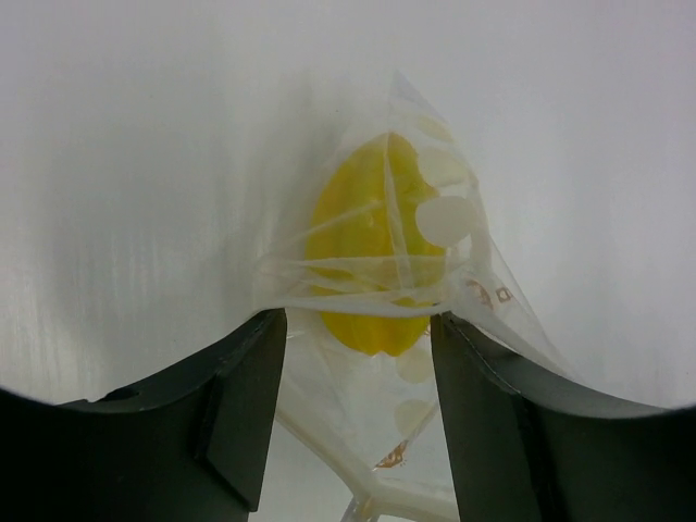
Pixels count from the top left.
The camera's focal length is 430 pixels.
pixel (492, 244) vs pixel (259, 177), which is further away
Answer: Pixel (492, 244)
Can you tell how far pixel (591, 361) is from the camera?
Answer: 32.3 cm
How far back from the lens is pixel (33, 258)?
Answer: 15.1 cm
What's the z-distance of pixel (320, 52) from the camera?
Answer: 21.0 cm
